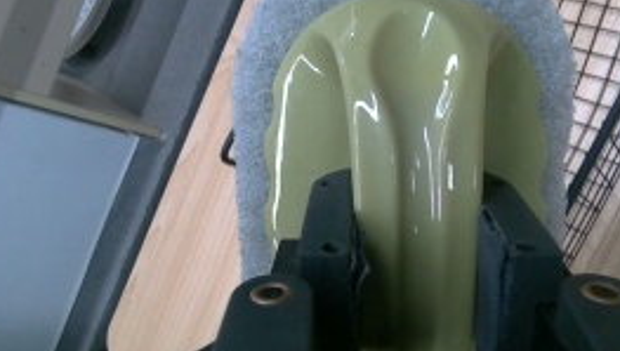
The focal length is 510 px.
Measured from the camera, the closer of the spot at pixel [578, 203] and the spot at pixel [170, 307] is the spot at pixel [578, 203].
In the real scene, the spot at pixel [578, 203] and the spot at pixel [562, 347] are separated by 215 millimeters, point to point.
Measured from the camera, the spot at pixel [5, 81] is 1237 millimeters away.
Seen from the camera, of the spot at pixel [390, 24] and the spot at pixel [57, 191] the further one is the spot at pixel [57, 191].
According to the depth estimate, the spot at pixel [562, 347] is 66 millimeters from the camera.
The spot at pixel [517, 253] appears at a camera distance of 72 millimeters.
